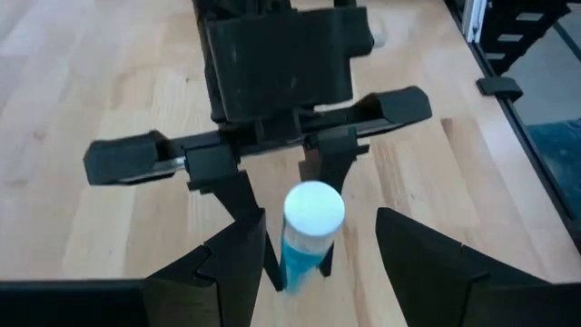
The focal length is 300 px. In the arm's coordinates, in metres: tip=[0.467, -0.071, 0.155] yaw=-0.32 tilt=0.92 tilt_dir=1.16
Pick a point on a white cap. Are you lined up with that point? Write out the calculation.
White cap: at (315, 206)
Spot straight below the gripper: (319, 217)
Offset right in the image ≈ -0.003 m
Offset up in the image ≈ 0.001 m
Image right, in the arm's axes = (cos(yaw), sin(yaw)) = (cos(-0.32), sin(-0.32)) = (0.949, -0.315)
Image up, in the arm's axes = (-sin(yaw), cos(yaw)) = (0.315, 0.949)
Move = offset right × image right + offset up × image up = -0.003 × (0.949, -0.315) + 0.001 × (0.315, 0.949) = (-0.003, 0.002) m
New position = tip + move = (0.467, -0.071) + (-0.003, 0.002) = (0.464, -0.069) m
Distance to move = √((-0.003)² + 0.002²) = 0.004 m
Lined up (within 0.02 m)? 0.004 < 0.02, so yes
